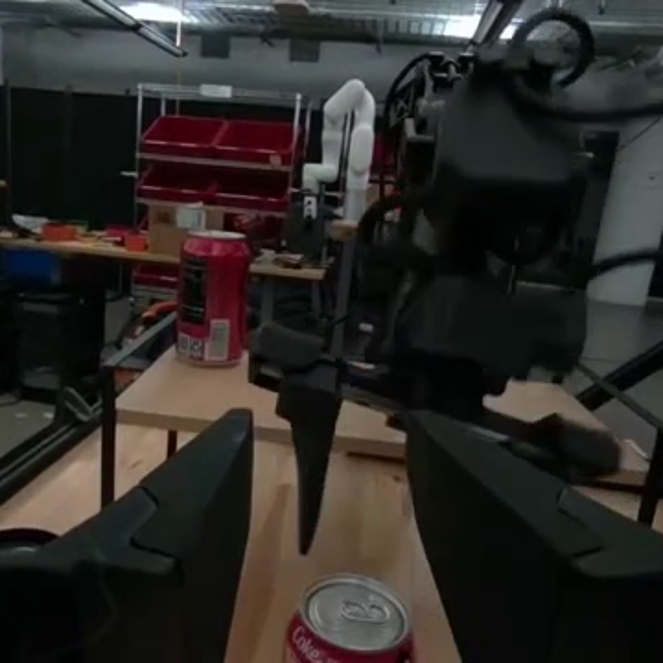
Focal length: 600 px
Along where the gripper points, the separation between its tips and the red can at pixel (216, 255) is 43.6 centimetres.
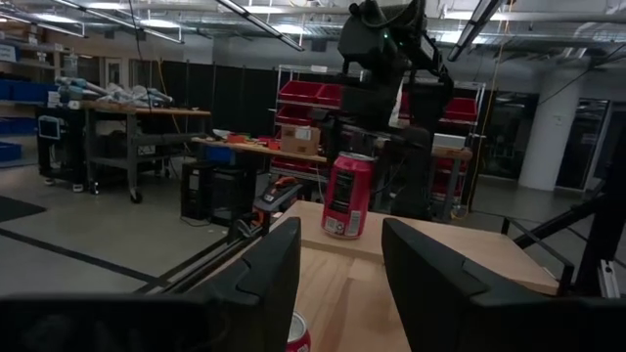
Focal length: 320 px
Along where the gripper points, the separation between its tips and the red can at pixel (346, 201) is 32.3 centimetres.
